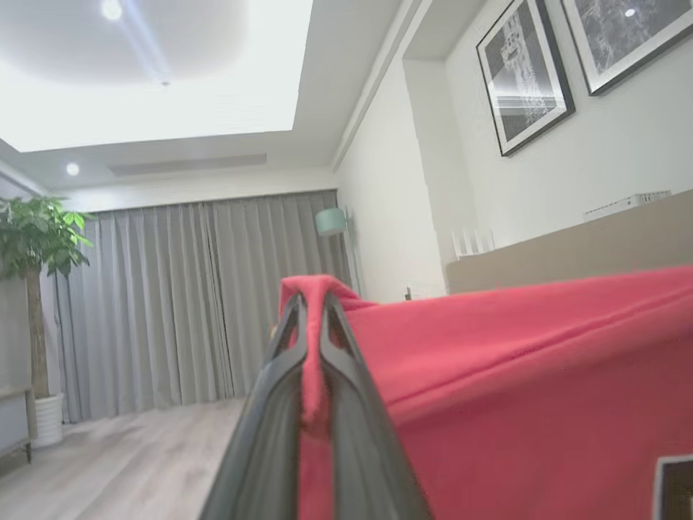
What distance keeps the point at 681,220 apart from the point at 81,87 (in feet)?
10.084

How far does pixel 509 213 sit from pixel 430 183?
45.0 centimetres

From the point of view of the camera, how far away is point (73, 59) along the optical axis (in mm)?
1986

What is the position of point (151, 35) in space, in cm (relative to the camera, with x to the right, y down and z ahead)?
(-111.6, -130.1, 195.0)

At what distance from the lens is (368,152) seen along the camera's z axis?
289.6 centimetres

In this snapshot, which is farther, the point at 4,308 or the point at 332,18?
the point at 4,308

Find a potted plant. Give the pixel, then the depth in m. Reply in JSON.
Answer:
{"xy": [32, 289], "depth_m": 2.453}

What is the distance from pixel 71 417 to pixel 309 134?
11.164 ft

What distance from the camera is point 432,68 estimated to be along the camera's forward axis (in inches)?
87.06

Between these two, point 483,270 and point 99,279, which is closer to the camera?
point 483,270

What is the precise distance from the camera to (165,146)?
9.875 feet

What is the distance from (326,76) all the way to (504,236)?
1.646 m

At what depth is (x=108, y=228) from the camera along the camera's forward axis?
10.805 ft

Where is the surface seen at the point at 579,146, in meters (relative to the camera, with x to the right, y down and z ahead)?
(0.889, -0.432, 1.444)

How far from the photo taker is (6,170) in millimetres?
2583

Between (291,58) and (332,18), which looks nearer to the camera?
(332,18)

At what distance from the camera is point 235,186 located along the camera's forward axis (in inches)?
142.43

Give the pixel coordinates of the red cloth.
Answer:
(569, 375)

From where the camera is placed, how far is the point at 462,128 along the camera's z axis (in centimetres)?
214.1
